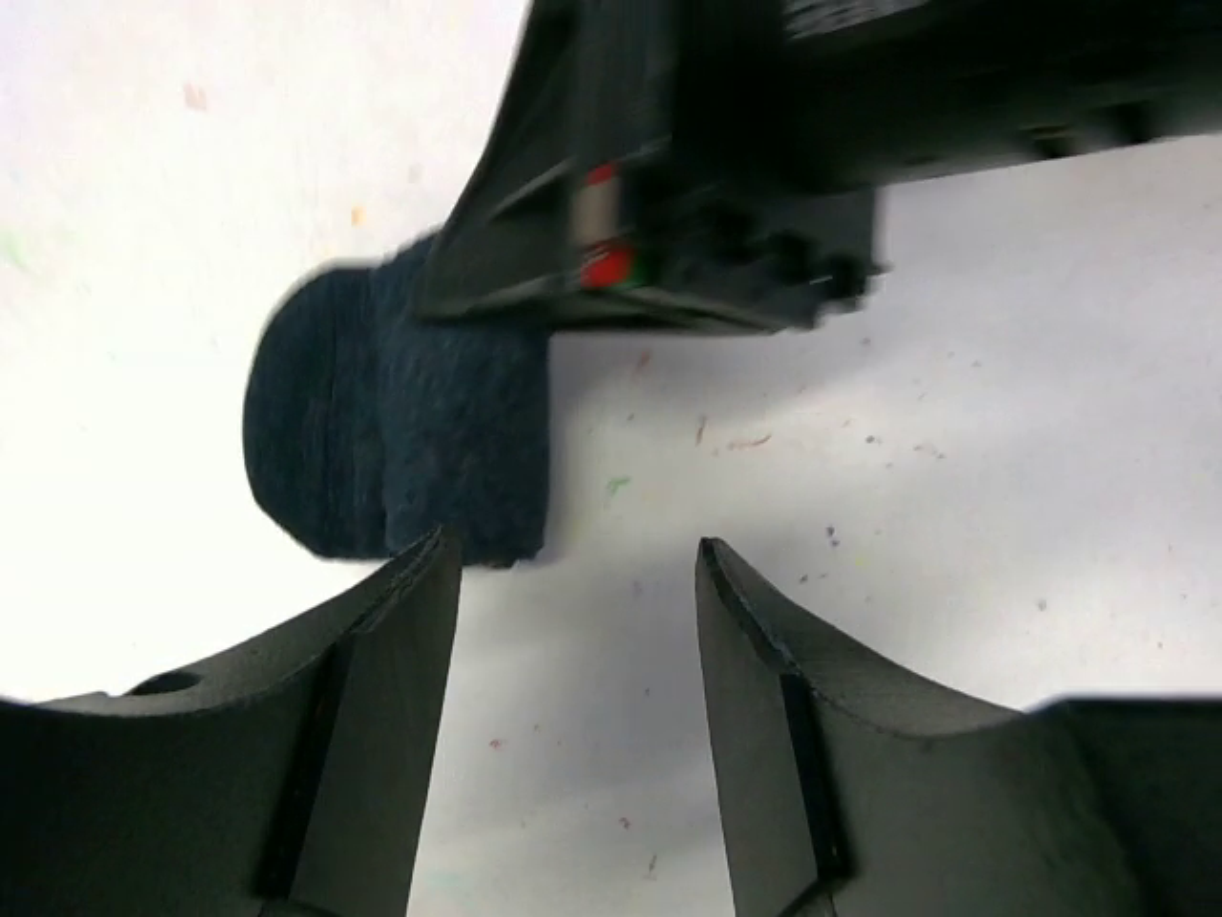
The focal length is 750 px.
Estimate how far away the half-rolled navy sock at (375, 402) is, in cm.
20.0
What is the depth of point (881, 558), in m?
0.230
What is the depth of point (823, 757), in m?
0.063
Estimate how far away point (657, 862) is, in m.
0.208
